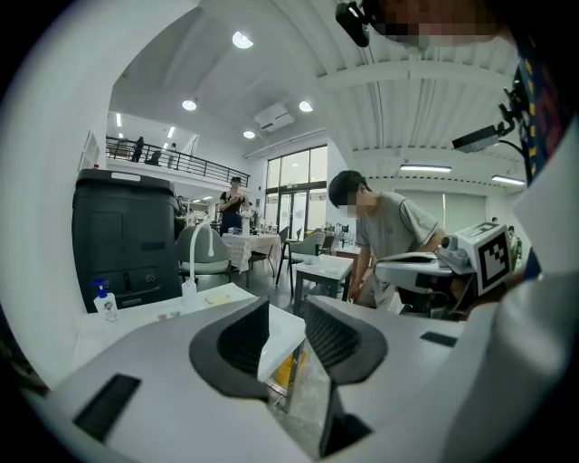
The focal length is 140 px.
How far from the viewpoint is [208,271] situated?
101.4cm

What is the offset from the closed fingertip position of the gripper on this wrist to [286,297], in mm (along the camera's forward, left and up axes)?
(1409, 47, -740)

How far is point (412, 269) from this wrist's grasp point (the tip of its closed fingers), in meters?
0.147

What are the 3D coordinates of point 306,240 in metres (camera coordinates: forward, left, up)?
(1.518, -0.186, -0.104)

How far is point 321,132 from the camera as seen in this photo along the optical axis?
4.467m

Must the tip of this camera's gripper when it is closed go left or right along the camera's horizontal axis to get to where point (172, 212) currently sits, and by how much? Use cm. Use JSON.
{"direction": "left", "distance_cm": 66.3}

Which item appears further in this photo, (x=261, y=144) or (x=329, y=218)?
(x=261, y=144)

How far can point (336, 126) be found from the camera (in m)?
1.723

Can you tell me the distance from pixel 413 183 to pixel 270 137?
5.963 m

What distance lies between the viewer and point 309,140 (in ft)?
16.509

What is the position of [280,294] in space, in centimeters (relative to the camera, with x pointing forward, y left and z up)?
(158.6, 10.7, -78.0)

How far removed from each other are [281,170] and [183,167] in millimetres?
4290

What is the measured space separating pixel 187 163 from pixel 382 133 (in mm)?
6345

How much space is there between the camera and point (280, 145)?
542.6 cm

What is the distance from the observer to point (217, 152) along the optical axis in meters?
5.263

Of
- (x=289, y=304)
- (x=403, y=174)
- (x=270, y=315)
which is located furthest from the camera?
(x=403, y=174)

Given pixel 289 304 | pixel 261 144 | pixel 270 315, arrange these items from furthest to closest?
pixel 261 144
pixel 289 304
pixel 270 315

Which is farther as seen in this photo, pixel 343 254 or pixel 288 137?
pixel 288 137

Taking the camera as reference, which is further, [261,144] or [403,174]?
[261,144]

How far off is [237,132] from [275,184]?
3.126 meters

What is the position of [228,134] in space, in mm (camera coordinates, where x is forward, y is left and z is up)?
(5174, 2781, 4403)

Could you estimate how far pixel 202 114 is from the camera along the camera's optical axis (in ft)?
12.394

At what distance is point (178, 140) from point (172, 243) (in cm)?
602.5

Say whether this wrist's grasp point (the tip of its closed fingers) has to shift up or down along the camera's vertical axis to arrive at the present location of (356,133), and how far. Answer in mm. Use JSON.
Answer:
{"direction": "up", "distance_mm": 1835}

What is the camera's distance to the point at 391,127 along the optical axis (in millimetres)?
1656

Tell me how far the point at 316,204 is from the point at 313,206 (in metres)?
0.136

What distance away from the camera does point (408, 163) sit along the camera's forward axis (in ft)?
8.372
